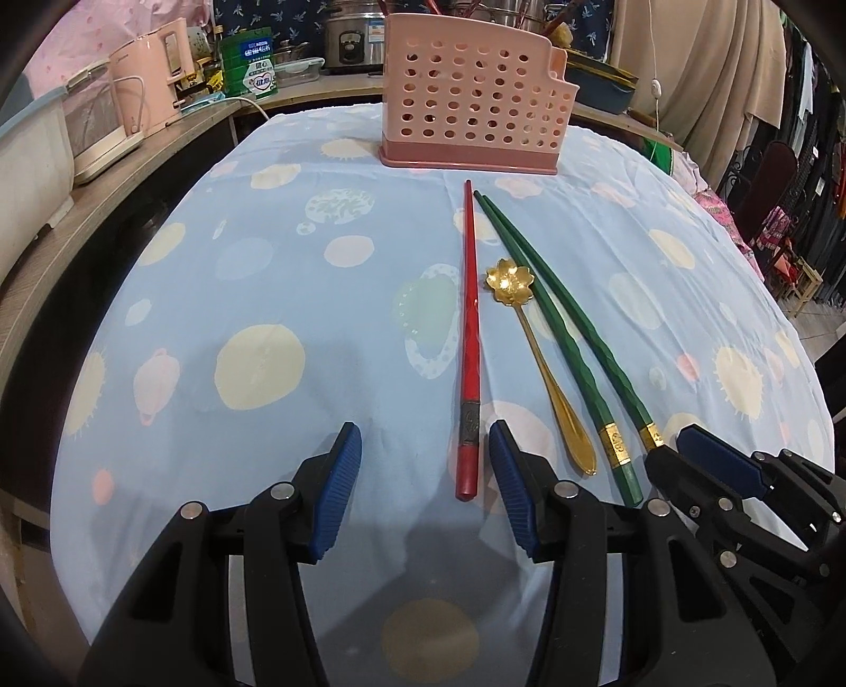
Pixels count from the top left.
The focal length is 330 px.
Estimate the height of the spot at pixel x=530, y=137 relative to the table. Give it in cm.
3.3
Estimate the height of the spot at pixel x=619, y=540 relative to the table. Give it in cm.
4.7
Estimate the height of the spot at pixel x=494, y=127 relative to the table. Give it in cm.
4.0
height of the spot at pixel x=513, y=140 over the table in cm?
2.8
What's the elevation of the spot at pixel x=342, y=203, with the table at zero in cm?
0.0
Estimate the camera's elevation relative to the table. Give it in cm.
12.3
